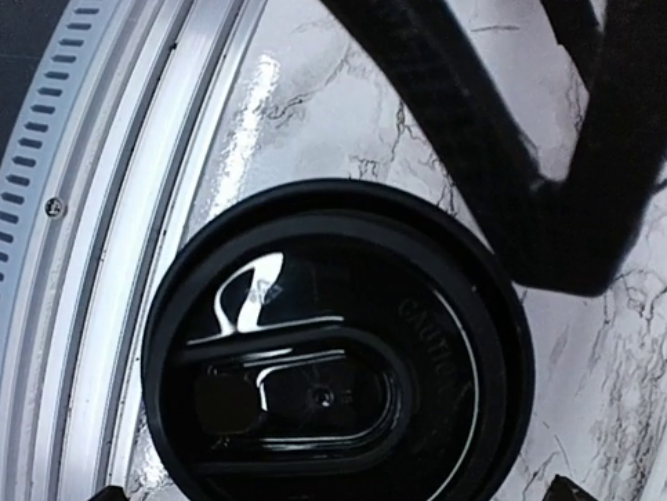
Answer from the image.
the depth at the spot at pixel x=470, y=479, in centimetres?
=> 9
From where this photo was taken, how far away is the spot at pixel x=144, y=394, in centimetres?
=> 9
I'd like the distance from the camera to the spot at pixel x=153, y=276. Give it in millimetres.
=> 217
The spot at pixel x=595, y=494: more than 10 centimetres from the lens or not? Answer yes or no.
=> Yes.
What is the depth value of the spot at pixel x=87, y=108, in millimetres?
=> 228
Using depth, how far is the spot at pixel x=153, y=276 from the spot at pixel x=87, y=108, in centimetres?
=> 10
